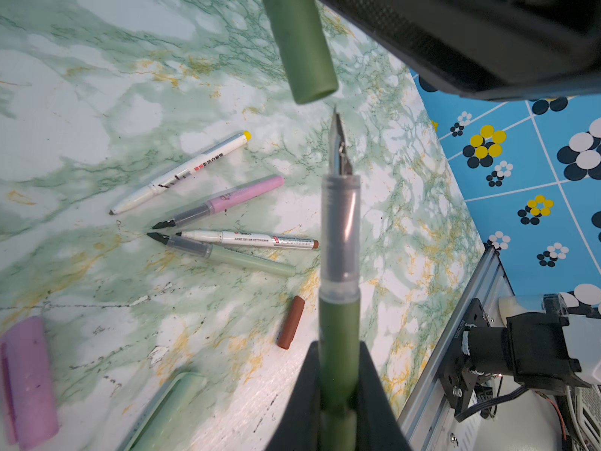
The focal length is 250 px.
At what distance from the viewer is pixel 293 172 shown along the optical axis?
28.8 cm

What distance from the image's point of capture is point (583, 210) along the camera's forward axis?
0.447 m

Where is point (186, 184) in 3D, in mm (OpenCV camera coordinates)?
(-93, -33, 223)

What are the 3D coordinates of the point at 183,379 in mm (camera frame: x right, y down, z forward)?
(-76, 96, 186)

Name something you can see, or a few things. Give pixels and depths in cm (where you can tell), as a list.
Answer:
- dark green cap (303, 50): 6.0 cm
- white yellow-ended pen (183, 172): 21.5 cm
- white brown-ended pen (253, 239): 23.5 cm
- pale grey-green pen (242, 258): 22.4 cm
- pink pen (229, 198): 22.8 cm
- dark green pen (338, 254)

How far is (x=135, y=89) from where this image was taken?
0.712ft

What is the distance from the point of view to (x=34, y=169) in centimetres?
17.5

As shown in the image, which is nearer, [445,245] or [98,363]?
[98,363]

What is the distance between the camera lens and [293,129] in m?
0.303

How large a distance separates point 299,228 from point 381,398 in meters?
0.212

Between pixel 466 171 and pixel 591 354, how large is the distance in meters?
0.422

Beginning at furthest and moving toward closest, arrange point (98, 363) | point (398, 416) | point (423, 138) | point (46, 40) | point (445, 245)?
1. point (423, 138)
2. point (445, 245)
3. point (398, 416)
4. point (46, 40)
5. point (98, 363)

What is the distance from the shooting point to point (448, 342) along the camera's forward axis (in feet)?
1.226

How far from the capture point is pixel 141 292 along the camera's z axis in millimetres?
189

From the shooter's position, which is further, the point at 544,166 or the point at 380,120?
the point at 544,166

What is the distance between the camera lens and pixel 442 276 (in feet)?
1.364

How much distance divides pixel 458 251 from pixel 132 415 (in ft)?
1.712

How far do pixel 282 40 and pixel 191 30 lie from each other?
0.861 ft
